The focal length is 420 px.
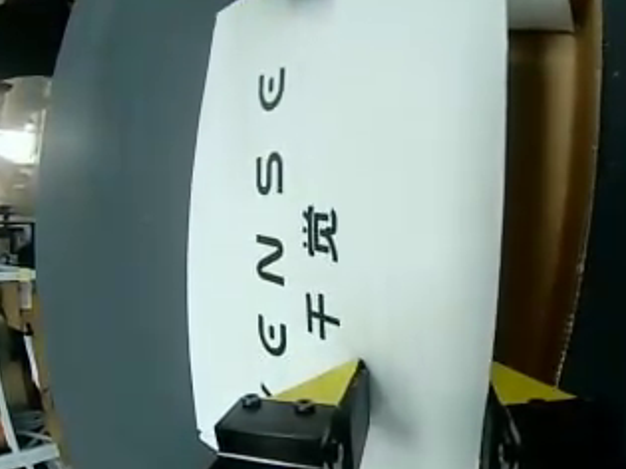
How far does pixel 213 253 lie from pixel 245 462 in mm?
101

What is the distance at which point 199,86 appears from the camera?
0.25 m

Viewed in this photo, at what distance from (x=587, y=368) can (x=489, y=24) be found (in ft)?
0.38

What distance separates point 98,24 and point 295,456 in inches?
19.48

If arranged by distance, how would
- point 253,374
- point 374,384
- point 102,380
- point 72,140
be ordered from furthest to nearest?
1. point 72,140
2. point 102,380
3. point 253,374
4. point 374,384

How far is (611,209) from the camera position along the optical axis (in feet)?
0.36

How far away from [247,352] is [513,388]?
98 mm

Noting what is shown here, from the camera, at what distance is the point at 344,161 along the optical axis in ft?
0.38

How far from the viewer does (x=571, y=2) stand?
9.1 centimetres

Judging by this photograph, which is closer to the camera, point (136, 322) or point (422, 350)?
point (422, 350)

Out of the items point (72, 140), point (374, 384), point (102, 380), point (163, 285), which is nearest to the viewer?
point (374, 384)

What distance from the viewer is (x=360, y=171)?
110 mm

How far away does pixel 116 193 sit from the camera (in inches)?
12.72

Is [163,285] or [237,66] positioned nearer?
[237,66]

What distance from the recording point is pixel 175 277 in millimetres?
264

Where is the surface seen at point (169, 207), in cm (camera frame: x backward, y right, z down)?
(-26.7, -9.6, -1.7)

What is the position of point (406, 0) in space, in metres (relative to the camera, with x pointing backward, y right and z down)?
(-0.096, 0.022, -0.061)

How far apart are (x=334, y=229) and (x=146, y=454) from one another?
1.088ft

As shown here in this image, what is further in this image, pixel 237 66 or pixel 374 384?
pixel 237 66

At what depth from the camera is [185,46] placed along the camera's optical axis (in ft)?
0.87

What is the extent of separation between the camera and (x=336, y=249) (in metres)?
0.12

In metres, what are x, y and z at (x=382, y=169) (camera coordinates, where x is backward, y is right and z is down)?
(-0.105, 0.018, -0.017)

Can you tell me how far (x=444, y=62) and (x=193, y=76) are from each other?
0.21 metres
